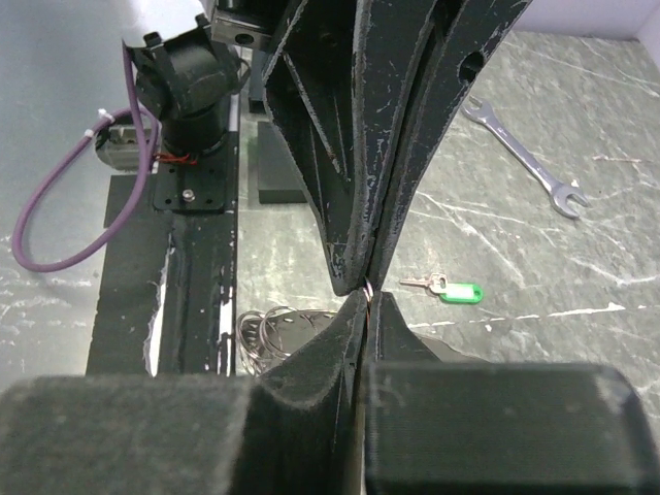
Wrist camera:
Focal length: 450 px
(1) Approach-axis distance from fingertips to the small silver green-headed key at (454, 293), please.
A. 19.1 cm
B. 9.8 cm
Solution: A
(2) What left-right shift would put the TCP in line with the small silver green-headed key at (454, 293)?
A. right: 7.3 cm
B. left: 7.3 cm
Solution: A
